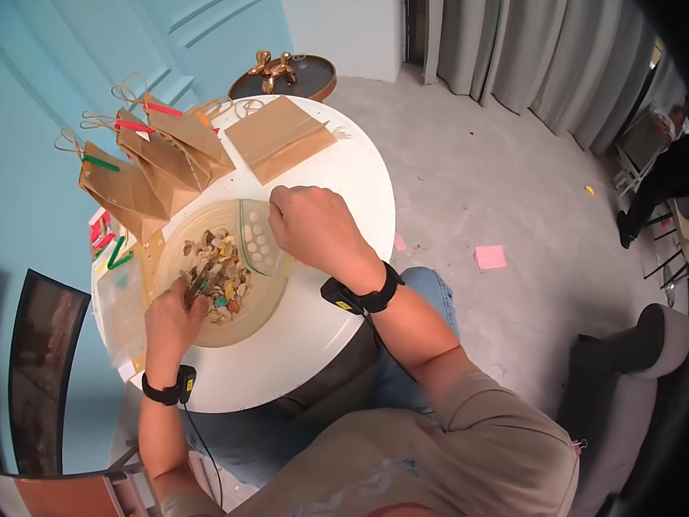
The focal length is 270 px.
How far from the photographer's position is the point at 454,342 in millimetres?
378

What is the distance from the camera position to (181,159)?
0.556m

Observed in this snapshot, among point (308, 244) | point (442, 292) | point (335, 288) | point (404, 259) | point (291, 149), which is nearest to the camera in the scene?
point (308, 244)

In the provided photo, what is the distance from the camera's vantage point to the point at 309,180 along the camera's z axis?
21.95 inches

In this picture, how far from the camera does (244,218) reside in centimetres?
39.1

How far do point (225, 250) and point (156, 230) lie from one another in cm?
25.9

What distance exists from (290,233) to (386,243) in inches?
9.75

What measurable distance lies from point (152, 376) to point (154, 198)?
0.442 metres

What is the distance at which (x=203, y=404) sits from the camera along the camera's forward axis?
1.321 ft

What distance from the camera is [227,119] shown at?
0.671m

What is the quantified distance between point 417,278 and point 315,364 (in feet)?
0.787

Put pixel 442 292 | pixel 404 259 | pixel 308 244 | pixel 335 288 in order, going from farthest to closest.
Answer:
pixel 404 259 → pixel 442 292 → pixel 335 288 → pixel 308 244

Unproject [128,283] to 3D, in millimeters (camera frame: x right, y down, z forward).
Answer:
(-539, 68, 501)

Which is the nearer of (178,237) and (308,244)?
(308,244)

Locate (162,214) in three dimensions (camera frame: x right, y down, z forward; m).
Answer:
(-0.447, -0.109, 0.538)

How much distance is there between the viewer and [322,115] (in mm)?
634

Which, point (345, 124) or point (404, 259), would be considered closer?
point (345, 124)

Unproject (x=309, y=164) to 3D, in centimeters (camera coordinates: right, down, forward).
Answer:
(-7.8, -21.5, 57.4)

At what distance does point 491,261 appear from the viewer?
3.545 feet

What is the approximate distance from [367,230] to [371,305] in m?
0.205

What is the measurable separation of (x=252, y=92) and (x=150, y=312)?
44.98 inches

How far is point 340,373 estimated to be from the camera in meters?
1.016

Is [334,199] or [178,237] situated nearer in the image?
[334,199]
